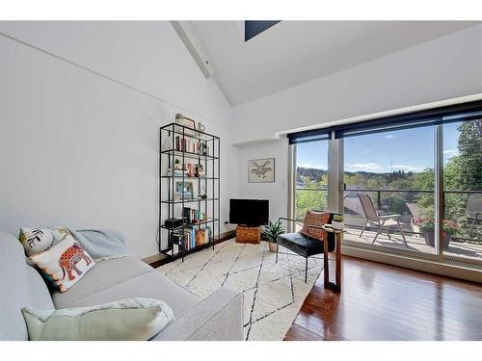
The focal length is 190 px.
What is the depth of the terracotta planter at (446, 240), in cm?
253.1
